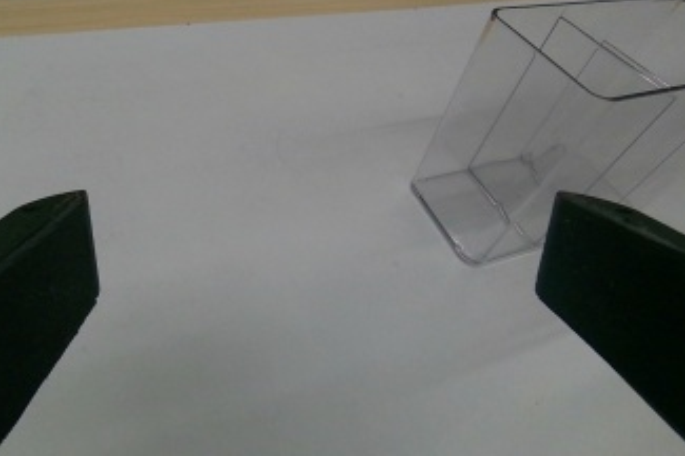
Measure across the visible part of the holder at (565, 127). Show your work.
Physical size ≈ 9.8 cm
Edges: (518, 7), (617, 196)
Apparent size = √((617 − 518)² + (196 − 7)²) = 213 px
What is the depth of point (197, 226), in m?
0.222
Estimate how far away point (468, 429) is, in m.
0.177
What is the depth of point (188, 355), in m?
0.182
